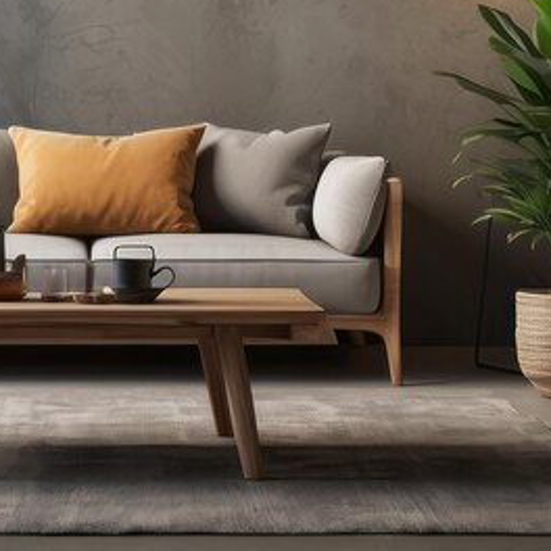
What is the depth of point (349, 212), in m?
4.809
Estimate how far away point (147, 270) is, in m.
3.598
